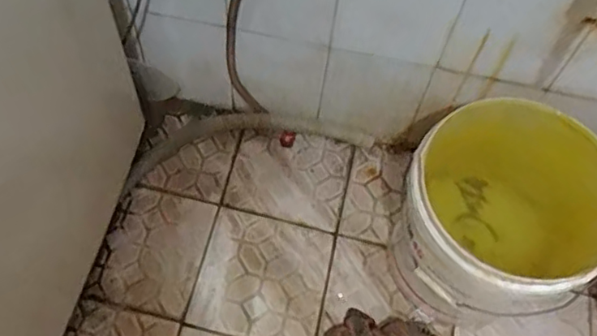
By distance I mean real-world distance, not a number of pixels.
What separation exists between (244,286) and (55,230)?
383 mm

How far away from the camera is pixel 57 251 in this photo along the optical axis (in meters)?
0.984

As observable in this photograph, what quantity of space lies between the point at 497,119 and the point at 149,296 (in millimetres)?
737

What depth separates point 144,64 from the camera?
4.011ft

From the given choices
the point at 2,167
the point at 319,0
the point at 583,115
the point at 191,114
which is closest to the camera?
the point at 2,167

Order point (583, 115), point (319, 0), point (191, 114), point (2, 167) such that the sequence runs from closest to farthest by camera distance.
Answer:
point (2, 167) → point (319, 0) → point (583, 115) → point (191, 114)

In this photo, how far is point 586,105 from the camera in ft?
3.571

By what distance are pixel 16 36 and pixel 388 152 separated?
31.63 inches

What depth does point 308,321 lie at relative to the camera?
1161 mm

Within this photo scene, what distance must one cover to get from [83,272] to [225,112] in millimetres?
474

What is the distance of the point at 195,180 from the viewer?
1.281 m

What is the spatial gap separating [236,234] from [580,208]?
25.64 inches

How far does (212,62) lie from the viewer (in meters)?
1.240

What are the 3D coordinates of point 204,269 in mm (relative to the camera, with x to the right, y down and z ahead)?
(-190, 203, 1187)

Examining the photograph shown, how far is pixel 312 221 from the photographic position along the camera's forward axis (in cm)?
125.7

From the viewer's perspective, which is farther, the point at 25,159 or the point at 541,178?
the point at 541,178

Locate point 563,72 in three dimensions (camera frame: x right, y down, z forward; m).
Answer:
(0.444, -0.161, 1.016)

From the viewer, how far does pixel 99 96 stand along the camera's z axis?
1059mm

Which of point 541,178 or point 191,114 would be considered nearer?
point 541,178

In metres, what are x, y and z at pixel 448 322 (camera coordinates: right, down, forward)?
(0.284, 0.293, 1.159)

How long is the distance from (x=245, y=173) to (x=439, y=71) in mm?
464

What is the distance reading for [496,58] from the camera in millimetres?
1036
